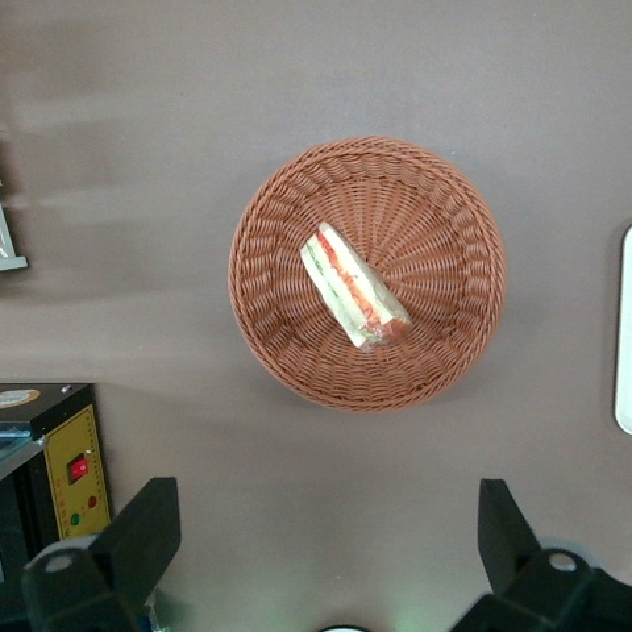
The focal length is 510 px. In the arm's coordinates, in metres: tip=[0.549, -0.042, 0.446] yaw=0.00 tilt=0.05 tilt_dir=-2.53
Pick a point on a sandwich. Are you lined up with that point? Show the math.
Sandwich: at (354, 286)
Where the gripper would land: (370, 311)
Offset right in the picture ≈ -0.015 m
Offset up in the picture ≈ 0.021 m
Picture right, in the arm's axes = (cos(yaw), sin(yaw)) = (cos(0.00), sin(0.00)) = (1.000, 0.000)
Picture up, in the arm's axes = (-sin(yaw), cos(yaw)) = (0.000, 1.000)
Move = offset right × picture right + offset up × picture up = -0.015 × (1.000, 0.000) + 0.021 × (0.000, 1.000) = (-0.015, 0.021) m
Goal = tip + move = (0.549, -0.042) + (-0.015, 0.021) = (0.534, -0.021) m
Length of the move = √((-0.015)² + 0.021²) = 0.026 m
Lined up (within 0.02 m)? 0.026 ≥ 0.02, so no
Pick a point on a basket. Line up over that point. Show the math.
Basket: at (262, 303)
Where the gripper would land: (370, 311)
Offset right in the picture ≈ -0.125 m
Offset up in the picture ≈ -0.006 m
Picture right, in the arm's axes = (cos(yaw), sin(yaw)) = (cos(0.00), sin(0.00)) = (1.000, 0.000)
Picture up, in the arm's axes = (-sin(yaw), cos(yaw)) = (0.000, 1.000)
Move = offset right × picture right + offset up × picture up = -0.125 × (1.000, 0.000) + (-0.006) × (0.000, 1.000) = (-0.125, -0.006) m
Goal = tip + move = (0.549, -0.042) + (-0.125, -0.006) = (0.424, -0.048) m
Length of the move = √((-0.125)² + (-0.006)²) = 0.125 m
Lined up to begin with (within 0.02 m)? 0.125 ≥ 0.02, so no
